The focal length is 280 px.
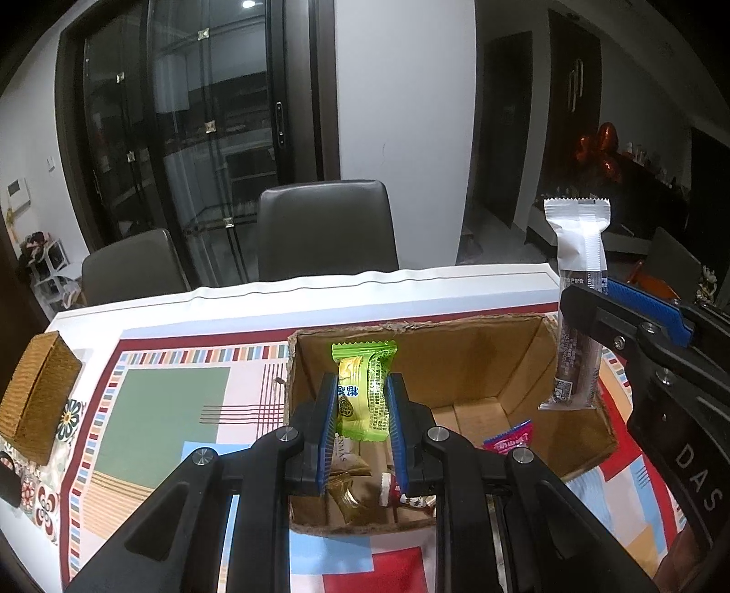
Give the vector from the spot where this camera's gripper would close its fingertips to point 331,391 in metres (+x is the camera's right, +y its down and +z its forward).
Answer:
(-0.011, -0.004, -0.027)

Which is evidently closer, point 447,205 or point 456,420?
point 456,420

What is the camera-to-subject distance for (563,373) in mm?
105

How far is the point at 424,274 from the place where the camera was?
0.541m

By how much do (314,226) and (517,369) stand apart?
0.621 meters

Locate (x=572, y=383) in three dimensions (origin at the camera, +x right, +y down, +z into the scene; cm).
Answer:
(10.1, 3.5, 10.3)

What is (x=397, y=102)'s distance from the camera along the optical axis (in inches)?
34.99

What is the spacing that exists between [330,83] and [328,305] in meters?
0.932

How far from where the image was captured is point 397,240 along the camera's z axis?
1.312m

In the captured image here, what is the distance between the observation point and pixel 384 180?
1114 millimetres

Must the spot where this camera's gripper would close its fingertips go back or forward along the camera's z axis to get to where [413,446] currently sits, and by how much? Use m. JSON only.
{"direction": "back", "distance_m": 0.057}

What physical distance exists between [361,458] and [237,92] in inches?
53.37

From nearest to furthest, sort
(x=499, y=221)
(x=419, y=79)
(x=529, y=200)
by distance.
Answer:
(x=419, y=79)
(x=529, y=200)
(x=499, y=221)

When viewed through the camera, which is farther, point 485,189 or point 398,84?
point 485,189

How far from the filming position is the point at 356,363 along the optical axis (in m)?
0.114

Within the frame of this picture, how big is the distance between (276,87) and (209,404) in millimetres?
1192

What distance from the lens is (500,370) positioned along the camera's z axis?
0.270 meters

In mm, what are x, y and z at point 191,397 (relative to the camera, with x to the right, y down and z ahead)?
(-238, 122, 328)

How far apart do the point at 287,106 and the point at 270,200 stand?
2.003ft

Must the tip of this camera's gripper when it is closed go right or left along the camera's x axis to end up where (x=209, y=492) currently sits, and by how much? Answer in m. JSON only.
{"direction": "left", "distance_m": 0.040}

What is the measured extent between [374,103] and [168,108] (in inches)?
37.92

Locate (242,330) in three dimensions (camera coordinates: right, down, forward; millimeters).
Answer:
(-196, 34, 431)

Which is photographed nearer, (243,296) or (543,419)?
(543,419)

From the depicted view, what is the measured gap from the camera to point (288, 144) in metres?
1.043

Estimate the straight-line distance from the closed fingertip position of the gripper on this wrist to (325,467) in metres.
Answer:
0.060

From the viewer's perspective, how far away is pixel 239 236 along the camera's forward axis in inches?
52.51

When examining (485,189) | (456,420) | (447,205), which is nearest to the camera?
(456,420)
